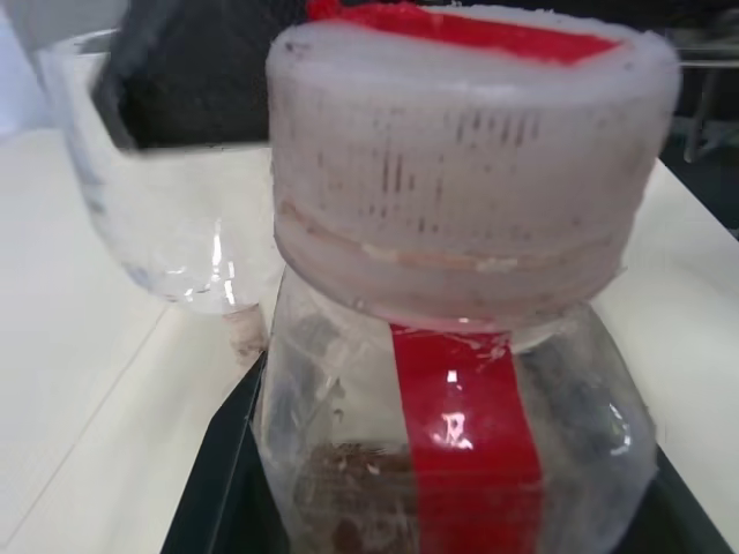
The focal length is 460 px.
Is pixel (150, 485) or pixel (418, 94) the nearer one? pixel (418, 94)
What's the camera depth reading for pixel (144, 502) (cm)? 19.5
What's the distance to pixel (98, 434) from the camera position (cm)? 22.4
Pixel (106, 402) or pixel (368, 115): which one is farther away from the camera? pixel (106, 402)
